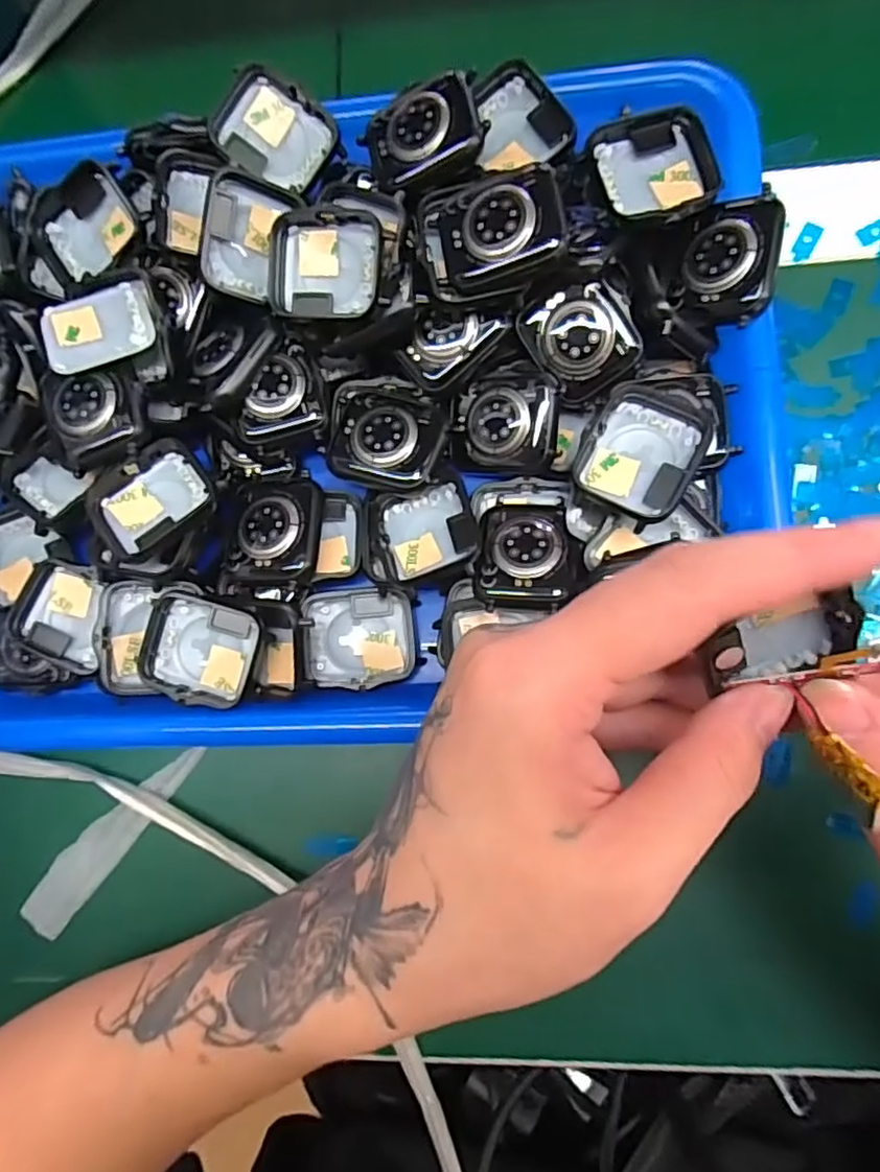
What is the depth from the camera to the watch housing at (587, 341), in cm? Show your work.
Edges: (554, 292), (614, 384)
Physical size across the line of sight: about 4.0 cm
Apparent size = sqrt((614 - 554)^2 + (384 - 292)^2) = 110 px
Focal length: about 650 px
Distance from the camera = focal length * physical size / apparent size = 650 * 4.0 / 110 = 23.6 cm
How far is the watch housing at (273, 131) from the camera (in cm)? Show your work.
Edges: (225, 99), (326, 164)
Physical size across the line of sight: about 4.6 cm
Apparent size = sqrt((326 - 225)^2 + (164 - 99)^2) = 120 px
Distance from the camera = focal length * physical size / apparent size = 650 * 4.6 / 120 = 24.9 cm
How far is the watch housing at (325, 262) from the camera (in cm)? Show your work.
Edges: (325, 204), (325, 321)
Physical size across the line of sight: about 4.3 cm
Apparent size = 321 - 204 = 117 px
Distance from the camera = focal length * physical size / apparent size = 650 * 4.3 / 117 = 23.9 cm
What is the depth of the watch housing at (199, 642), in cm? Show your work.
Edges: (145, 634), (251, 669)
Physical size across the line of sight: about 4.2 cm
Apparent size = sqrt((251 - 145)^2 + (669 - 634)^2) = 112 px
Distance from the camera = focal length * physical size / apparent size = 650 * 4.2 / 112 = 24.4 cm
